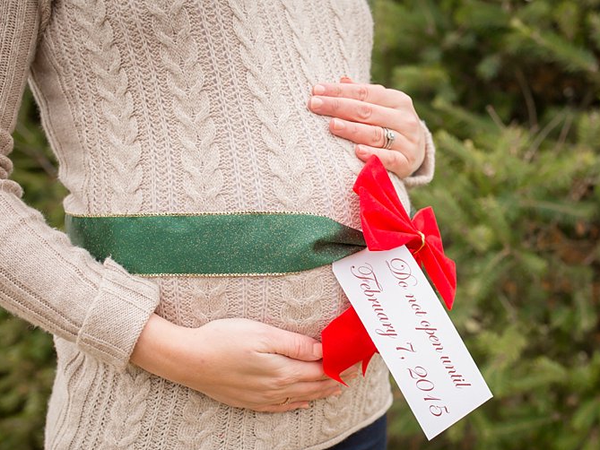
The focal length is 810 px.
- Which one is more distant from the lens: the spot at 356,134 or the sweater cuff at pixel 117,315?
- The farther one is the spot at 356,134.
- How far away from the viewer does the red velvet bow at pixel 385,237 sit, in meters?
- Somewhere near 0.750 m.
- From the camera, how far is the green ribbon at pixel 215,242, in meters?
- About 0.725 m from the camera.
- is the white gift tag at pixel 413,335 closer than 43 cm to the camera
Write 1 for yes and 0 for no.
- 0
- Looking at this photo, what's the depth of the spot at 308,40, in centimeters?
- 80.0 cm.
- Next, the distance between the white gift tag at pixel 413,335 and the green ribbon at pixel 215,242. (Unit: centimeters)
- My estimate is 20.1 cm.
